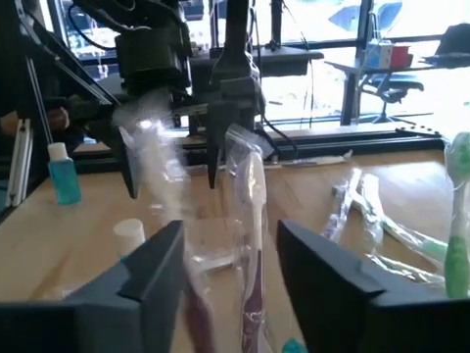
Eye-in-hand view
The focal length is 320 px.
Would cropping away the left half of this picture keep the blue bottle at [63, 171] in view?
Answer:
no
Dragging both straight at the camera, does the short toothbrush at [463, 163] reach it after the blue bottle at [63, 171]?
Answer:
no
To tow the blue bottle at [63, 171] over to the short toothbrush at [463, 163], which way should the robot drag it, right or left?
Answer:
right
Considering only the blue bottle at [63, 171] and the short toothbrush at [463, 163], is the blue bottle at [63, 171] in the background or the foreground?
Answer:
the background
